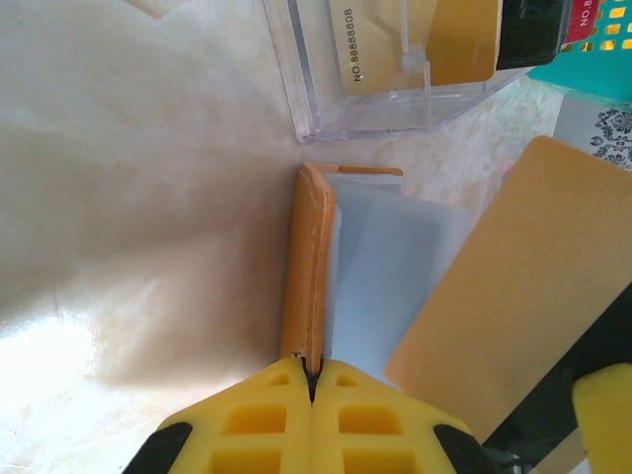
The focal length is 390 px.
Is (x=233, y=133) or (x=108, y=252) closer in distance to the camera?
(x=108, y=252)

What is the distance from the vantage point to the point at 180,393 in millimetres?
139

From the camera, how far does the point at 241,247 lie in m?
0.143

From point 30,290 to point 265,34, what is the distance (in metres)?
0.101

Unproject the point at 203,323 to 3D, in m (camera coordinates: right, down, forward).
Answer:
(-0.038, 0.030, 0.139)

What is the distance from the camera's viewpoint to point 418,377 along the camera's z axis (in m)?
0.119

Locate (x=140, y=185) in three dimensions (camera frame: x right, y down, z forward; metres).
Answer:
(-0.047, -0.015, 0.108)

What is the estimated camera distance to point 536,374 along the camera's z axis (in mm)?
100

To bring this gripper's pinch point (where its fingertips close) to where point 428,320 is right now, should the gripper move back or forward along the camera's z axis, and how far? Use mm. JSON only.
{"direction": "forward", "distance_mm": 20}

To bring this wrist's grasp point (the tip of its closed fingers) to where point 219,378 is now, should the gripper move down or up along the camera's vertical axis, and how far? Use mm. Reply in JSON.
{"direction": "down", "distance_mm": 20}

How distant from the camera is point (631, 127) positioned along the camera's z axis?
1.683 feet

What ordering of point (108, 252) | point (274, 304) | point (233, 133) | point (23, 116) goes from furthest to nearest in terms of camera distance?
1. point (274, 304)
2. point (233, 133)
3. point (108, 252)
4. point (23, 116)

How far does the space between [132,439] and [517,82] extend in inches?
15.10

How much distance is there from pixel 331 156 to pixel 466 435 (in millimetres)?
128

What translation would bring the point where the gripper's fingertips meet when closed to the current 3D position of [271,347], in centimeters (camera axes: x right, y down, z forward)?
(-1.8, 1.3, 7.8)

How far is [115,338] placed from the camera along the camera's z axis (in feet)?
0.373

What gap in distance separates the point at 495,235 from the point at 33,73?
0.374 ft

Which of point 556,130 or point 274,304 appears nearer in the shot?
point 274,304

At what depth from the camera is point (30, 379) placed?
3.89 inches

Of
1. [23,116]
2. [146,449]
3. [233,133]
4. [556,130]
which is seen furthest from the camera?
[556,130]

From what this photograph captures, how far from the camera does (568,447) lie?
0.104 m

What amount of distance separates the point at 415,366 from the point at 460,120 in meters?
0.205

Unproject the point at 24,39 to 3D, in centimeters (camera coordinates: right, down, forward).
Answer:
(-6.0, -4.2, 8.0)

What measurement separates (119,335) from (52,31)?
0.080 meters

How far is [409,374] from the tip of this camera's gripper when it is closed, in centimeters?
4.1

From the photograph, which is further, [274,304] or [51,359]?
[274,304]

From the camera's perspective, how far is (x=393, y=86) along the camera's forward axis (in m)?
0.146
